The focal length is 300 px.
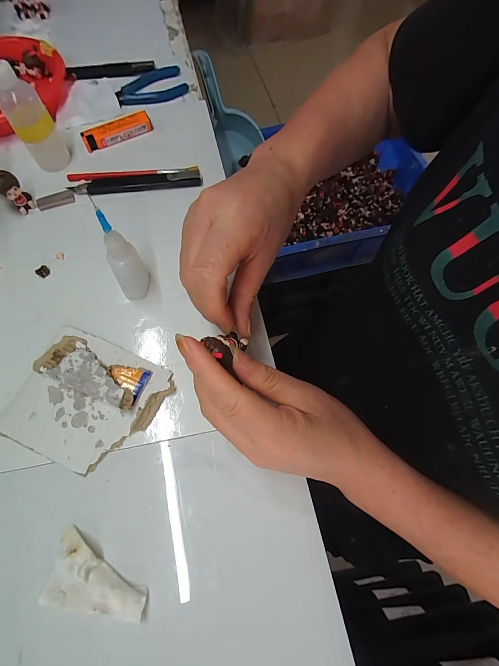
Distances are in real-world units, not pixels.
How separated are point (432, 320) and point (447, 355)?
25mm

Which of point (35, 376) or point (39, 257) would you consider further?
point (39, 257)

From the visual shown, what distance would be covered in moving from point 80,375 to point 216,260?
16.0 cm

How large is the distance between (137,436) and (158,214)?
0.748 feet

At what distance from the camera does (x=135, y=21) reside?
0.460m

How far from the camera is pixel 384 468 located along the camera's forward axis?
0.194 metres

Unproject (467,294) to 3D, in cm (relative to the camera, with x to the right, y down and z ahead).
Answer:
(12.7, -2.1, 19.4)

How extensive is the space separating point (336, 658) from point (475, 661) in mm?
199

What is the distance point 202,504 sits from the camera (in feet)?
0.702

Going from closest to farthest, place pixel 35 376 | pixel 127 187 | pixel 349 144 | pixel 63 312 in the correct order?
1. pixel 35 376
2. pixel 63 312
3. pixel 349 144
4. pixel 127 187

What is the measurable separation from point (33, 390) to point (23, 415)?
2.2 cm

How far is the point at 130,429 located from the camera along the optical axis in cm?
22.6

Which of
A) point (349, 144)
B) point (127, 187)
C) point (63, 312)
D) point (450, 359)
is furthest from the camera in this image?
point (127, 187)

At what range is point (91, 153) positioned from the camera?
348 millimetres

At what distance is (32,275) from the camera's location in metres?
0.279

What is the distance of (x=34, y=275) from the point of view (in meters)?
0.279

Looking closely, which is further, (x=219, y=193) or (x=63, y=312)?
(x=63, y=312)

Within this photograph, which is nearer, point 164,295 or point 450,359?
point 450,359

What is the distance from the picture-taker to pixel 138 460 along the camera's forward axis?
0.726ft

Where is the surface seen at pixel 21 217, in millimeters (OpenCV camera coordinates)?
(-246, -121, 308)

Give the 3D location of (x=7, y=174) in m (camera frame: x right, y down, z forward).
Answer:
(-0.237, -0.152, 0.283)

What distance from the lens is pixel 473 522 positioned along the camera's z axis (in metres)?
0.206

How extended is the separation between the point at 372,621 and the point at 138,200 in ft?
2.624
